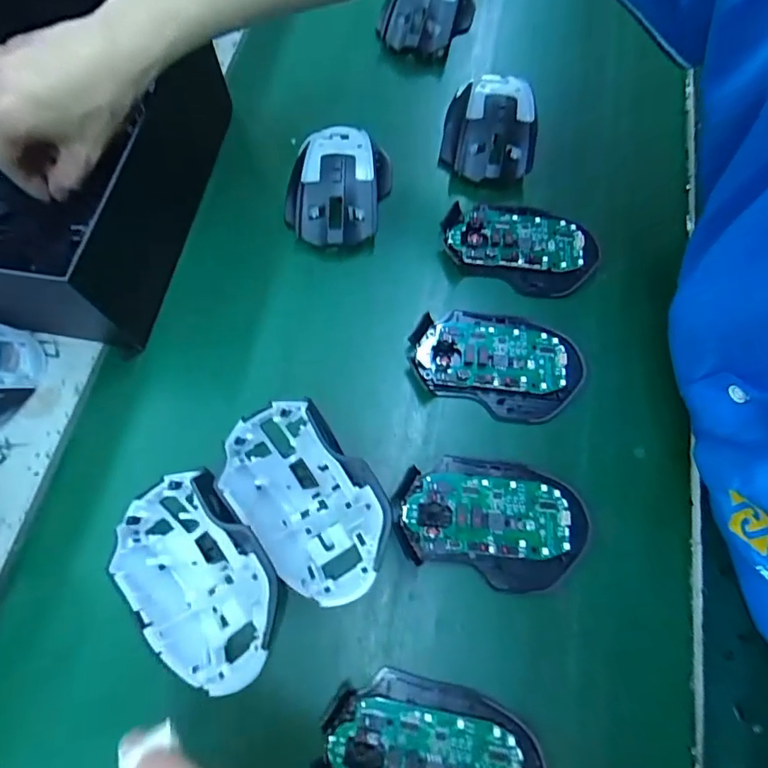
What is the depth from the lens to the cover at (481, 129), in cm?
38.1
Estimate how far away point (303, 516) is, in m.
0.259
